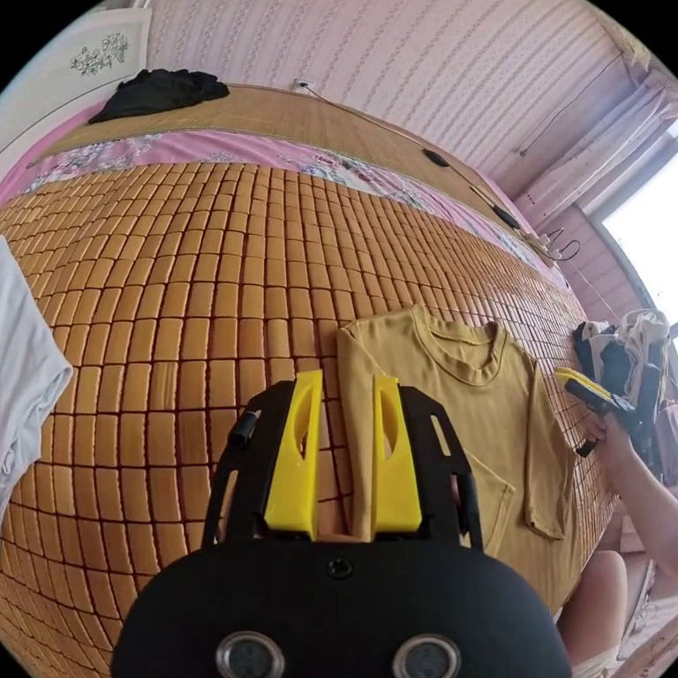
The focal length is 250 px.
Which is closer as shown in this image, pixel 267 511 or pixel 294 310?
pixel 267 511

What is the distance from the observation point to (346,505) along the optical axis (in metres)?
0.178

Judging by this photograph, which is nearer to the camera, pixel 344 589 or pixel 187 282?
pixel 344 589

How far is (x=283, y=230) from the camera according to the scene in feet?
1.018

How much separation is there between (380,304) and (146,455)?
287 mm

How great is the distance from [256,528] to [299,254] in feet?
0.952

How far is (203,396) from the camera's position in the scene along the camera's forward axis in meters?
0.179

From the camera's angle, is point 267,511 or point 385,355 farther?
point 385,355

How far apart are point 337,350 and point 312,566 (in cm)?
20.3

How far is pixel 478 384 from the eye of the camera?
31.2 cm

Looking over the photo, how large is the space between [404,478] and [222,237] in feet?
0.990

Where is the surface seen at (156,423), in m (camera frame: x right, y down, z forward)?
(-0.141, 0.060, 0.155)

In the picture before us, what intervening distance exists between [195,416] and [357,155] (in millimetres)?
722

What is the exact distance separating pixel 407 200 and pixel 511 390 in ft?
1.528

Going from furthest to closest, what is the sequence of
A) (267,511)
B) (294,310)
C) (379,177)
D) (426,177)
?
(426,177) > (379,177) > (294,310) > (267,511)

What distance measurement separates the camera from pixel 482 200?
914 mm

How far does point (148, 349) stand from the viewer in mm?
178

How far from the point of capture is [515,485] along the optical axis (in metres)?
0.246

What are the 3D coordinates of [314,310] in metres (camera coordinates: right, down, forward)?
(-0.026, -0.030, 0.263)

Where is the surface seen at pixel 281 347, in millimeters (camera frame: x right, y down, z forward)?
(-53, 7, 227)

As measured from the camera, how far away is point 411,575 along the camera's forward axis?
0.037 m

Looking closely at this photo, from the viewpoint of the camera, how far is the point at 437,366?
11.68 inches

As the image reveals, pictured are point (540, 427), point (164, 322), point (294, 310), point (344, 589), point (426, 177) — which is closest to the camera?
point (344, 589)
